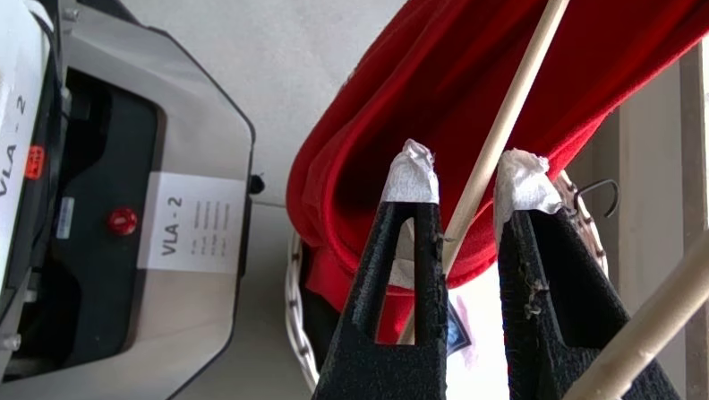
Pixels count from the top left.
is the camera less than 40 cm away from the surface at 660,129 nope
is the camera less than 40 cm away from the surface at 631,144 nope
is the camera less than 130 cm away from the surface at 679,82 yep
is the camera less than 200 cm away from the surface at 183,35 yep
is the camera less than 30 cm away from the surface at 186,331 nope
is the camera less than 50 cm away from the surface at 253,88 nope
